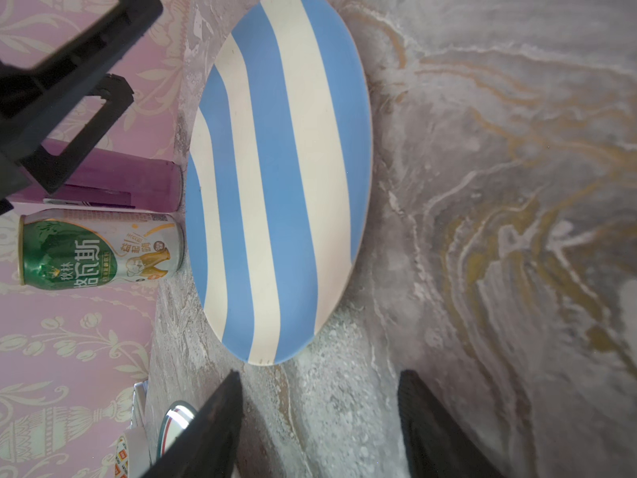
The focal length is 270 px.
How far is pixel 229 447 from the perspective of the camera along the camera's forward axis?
8.4 centimetres

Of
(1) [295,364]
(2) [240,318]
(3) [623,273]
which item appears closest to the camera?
(3) [623,273]

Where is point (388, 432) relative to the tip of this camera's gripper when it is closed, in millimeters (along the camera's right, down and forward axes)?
(28, 22, 10)

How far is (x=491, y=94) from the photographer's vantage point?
0.08 meters

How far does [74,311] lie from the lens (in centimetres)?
37.1

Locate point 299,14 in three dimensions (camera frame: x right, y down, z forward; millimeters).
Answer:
(-9, -107, 134)

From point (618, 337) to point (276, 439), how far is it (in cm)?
16.3

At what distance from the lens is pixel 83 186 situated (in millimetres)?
239

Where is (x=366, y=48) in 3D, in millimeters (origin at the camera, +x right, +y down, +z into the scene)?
(21, -78, 115)

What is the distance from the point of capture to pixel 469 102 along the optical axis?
0.278ft

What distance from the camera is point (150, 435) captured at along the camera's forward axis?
0.38 meters

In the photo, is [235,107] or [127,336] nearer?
[235,107]

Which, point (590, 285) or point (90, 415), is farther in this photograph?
point (90, 415)

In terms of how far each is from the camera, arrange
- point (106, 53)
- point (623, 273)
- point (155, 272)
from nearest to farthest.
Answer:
point (623, 273) < point (106, 53) < point (155, 272)

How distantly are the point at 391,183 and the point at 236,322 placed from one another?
5.48 inches

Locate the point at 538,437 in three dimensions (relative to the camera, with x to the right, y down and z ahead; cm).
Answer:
(5.9, 5.0, 7.3)

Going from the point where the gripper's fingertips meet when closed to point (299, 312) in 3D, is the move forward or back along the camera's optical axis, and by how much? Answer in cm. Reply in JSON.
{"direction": "forward", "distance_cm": 4.1}

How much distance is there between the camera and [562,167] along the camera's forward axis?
69 millimetres

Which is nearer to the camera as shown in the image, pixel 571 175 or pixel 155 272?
pixel 571 175

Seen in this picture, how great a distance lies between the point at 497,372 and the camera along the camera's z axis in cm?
7.9

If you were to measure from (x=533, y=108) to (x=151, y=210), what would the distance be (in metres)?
0.31

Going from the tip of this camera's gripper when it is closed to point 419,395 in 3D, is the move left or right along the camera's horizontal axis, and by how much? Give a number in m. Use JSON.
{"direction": "right", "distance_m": 0.030}

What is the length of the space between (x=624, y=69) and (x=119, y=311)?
527 millimetres

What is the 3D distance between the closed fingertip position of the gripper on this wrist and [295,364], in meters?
0.06

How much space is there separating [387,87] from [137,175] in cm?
26.1

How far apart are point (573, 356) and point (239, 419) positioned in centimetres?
9.9

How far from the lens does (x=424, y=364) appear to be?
95 mm
